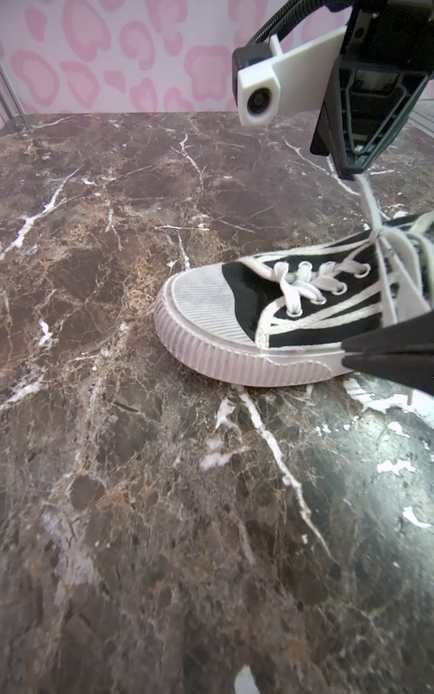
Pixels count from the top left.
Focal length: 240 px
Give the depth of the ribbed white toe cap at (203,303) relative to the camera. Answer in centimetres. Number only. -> 15.3
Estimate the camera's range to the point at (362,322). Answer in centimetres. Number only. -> 13.5
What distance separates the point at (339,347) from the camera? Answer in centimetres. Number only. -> 13.6
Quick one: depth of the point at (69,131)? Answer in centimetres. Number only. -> 41.7
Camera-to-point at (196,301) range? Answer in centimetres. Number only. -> 15.3
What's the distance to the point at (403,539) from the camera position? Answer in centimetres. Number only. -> 12.2
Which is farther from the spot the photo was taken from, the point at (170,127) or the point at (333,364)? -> point at (170,127)
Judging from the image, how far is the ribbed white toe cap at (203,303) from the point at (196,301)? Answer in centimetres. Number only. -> 0.4
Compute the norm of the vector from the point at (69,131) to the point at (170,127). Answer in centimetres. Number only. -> 16.2
